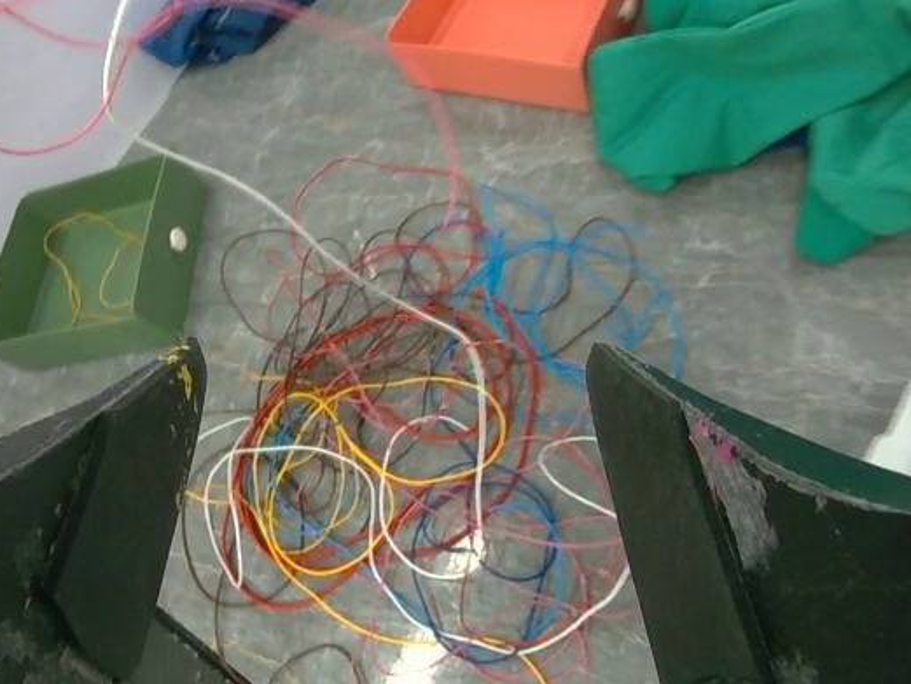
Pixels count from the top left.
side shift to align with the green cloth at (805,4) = Right by 0.256 m
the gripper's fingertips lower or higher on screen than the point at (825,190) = Lower
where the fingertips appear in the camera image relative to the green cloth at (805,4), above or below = Below
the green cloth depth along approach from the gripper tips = 0.319 m
